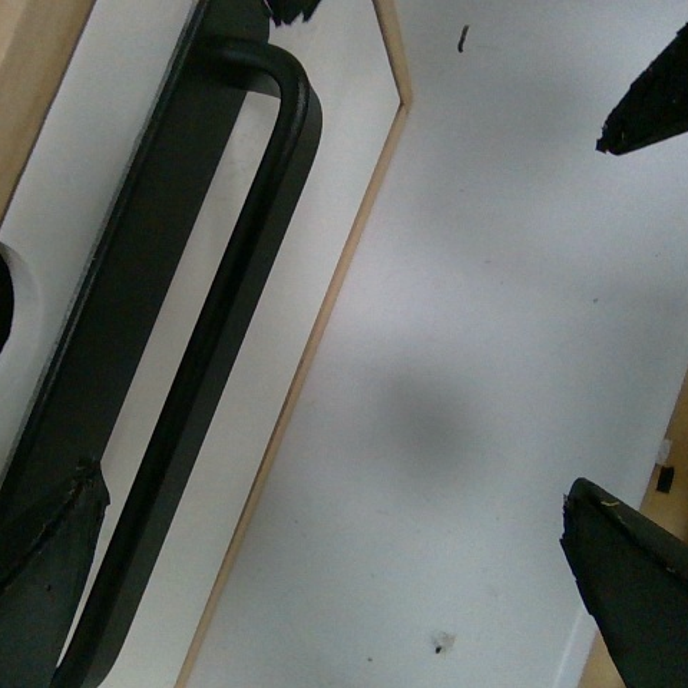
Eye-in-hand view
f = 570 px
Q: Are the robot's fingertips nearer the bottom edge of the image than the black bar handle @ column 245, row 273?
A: yes
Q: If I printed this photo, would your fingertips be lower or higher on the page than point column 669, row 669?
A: higher
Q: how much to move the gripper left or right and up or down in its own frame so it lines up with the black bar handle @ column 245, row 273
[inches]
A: left by 0.6, up by 0.8
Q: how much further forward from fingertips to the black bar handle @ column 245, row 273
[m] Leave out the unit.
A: 0.042
